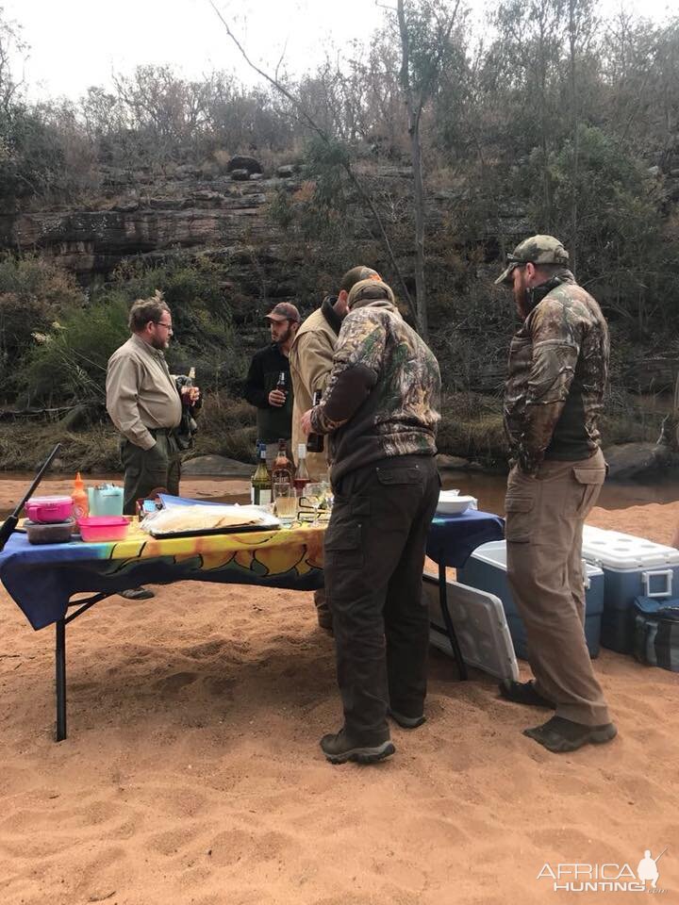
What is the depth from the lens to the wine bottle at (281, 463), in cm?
344.7
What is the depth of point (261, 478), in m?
3.656
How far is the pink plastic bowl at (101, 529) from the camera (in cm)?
282.8
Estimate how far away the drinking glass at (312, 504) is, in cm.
341.2
